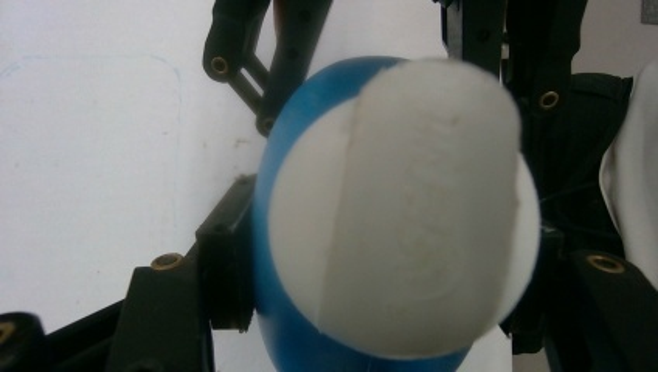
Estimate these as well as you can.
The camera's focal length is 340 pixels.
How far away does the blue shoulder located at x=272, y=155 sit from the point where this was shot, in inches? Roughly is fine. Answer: Approximately 3 in.
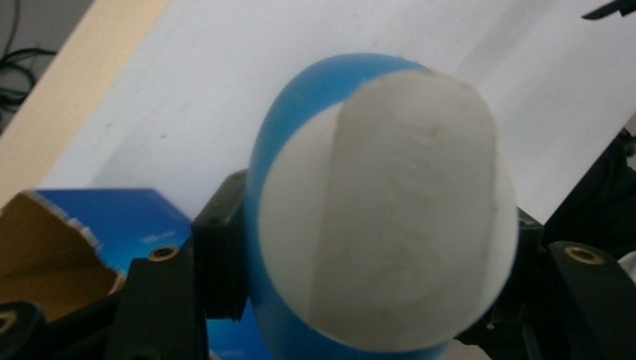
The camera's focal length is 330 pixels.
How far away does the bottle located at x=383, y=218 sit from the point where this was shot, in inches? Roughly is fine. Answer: Approximately 2 in.
